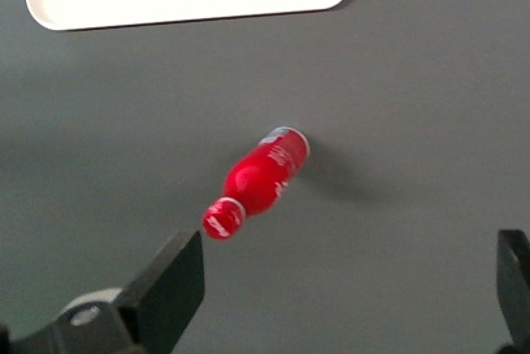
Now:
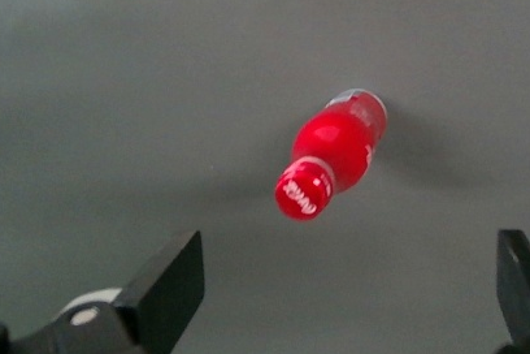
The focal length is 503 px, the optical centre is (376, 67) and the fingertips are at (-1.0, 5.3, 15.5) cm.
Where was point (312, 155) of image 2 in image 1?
[229, 196]
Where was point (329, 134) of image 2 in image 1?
[245, 178]
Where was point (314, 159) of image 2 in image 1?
[230, 199]
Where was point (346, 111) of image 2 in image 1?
[266, 154]
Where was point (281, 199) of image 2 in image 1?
[206, 226]
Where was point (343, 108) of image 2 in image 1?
[265, 151]
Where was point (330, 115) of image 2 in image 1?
[253, 158]
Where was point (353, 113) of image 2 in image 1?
[271, 156]
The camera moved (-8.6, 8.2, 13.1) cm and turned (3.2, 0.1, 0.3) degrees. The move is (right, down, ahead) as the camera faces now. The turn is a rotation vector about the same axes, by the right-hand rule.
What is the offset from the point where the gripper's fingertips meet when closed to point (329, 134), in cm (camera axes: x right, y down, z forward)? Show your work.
Match in image 1: (245, 178)
Lens distortion: small
Without the rotation = (245, 178) rotated by (-3.2, -0.1, -0.3) degrees = (243, 209)
Disparity in x = 243 - 329 = -86 px
Pixels from centre = 243 - 376 = -133 px
Depth = (focal length * move right - pixels from centre * move ahead) / disparity = (503 * (-8.6) - (-133) * 13.1) / (-86) = (-4325.8 - (-1742.3)) / (-86) = -2583.5 / (-86) = 30.0 cm
Right of the camera = (x - centre x) * depth / focal length = (329 - 376) * 30.0 / 503 = -2.8 cm
Down from the camera = (y - centre y) * depth / focal length = (134 - 67) * 30.0 / 503 = 4.0 cm
Offset = (right, down, depth) - fingertips = (-2.8, 4.0, 30.0) - (-1.0, 5.3, 15.5) = (-1.8, -1.3, 14.5) cm
Between the fingers? no
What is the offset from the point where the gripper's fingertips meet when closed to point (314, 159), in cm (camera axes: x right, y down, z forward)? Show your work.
Match in image 1: (230, 199)
Lens distortion: small
Without the rotation = (230, 199) rotated by (-3.2, -0.1, -0.3) degrees = (227, 230)
Disparity in x = 227 - 314 = -87 px
Pixels from centre = 227 - 376 = -149 px
Depth = (focal length * move right - pixels from centre * move ahead) / disparity = (503 * (-8.6) - (-149) * 13.1) / (-87) = (-4325.8 - (-1951.9)) / (-87) = -2373.9 / (-87) = 27.3 cm
Right of the camera = (x - centre x) * depth / focal length = (314 - 376) * 27.3 / 503 = -3.4 cm
Down from the camera = (y - centre y) * depth / focal length = (159 - 67) * 27.3 / 503 = 5.0 cm
Offset = (right, down, depth) - fingertips = (-3.4, 5.0, 27.3) - (-1.0, 5.3, 15.5) = (-2.4, -0.3, 11.8) cm
Between the fingers? no
